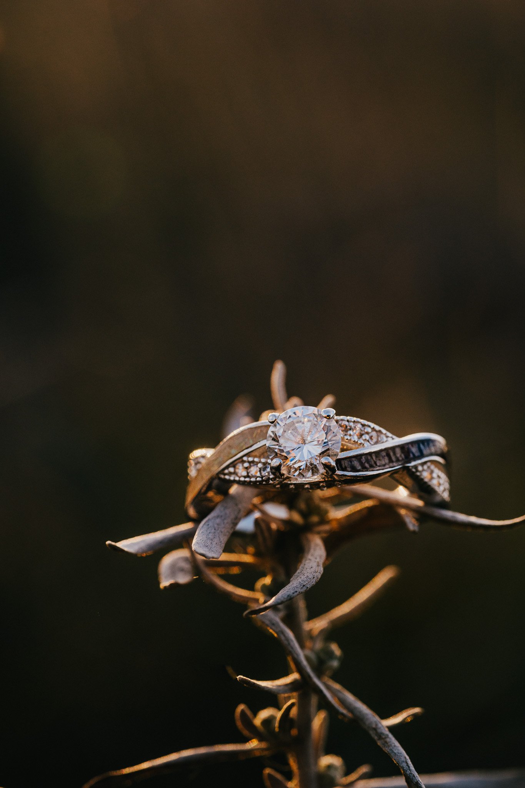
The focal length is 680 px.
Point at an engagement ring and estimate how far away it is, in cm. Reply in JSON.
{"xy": [318, 455], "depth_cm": 4.9}
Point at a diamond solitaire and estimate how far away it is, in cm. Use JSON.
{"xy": [303, 441], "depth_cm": 4.9}
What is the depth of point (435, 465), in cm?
5.5
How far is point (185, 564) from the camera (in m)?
0.057
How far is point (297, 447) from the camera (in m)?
0.049
